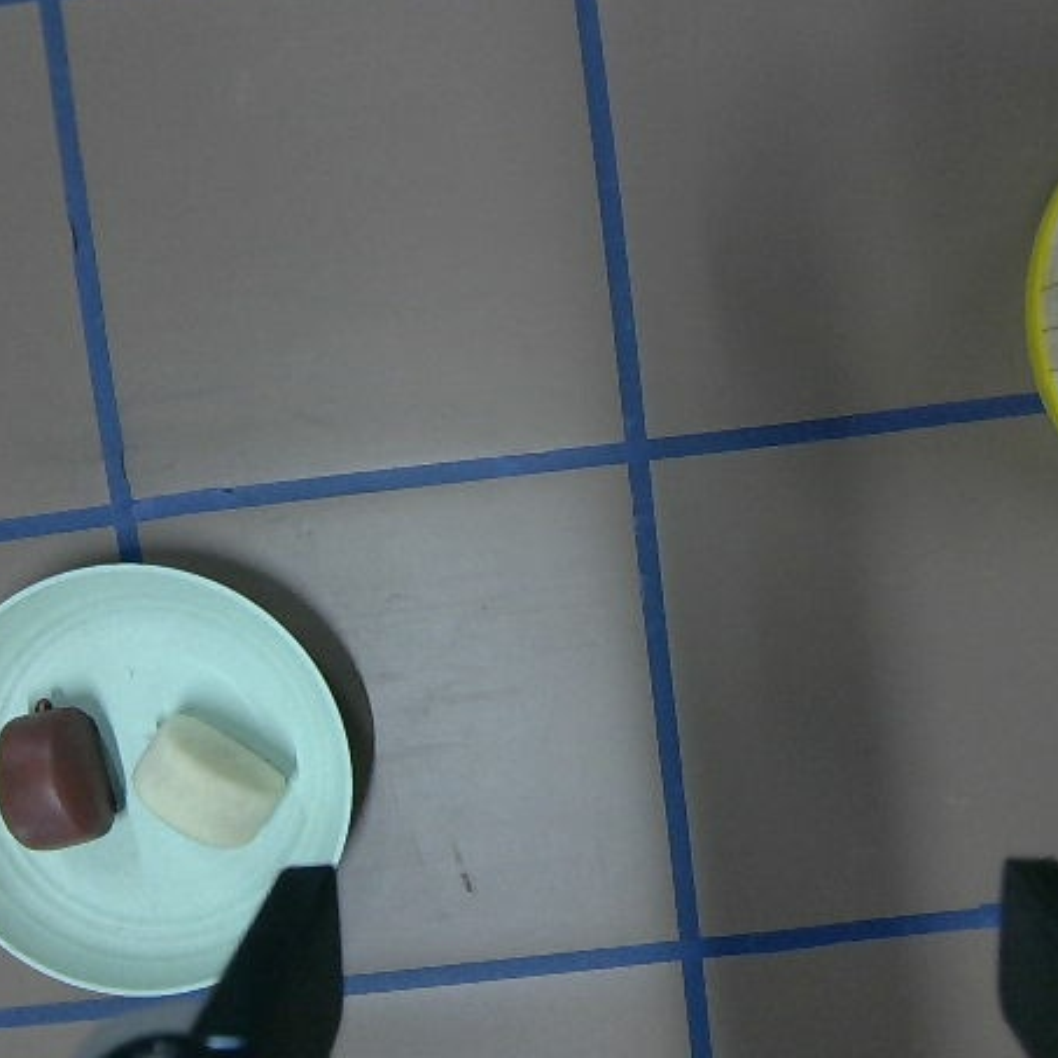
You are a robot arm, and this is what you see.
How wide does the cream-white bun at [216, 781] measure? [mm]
I'd put it at 63 millimetres.
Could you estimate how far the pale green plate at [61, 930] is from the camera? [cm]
That's 51.0 centimetres.
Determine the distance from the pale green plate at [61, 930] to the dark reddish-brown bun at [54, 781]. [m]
0.089 metres
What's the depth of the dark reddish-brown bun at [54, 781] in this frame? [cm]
Close to 47.5 centimetres.
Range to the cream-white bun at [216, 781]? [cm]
The cream-white bun at [216, 781] sits about 47.4 centimetres away.
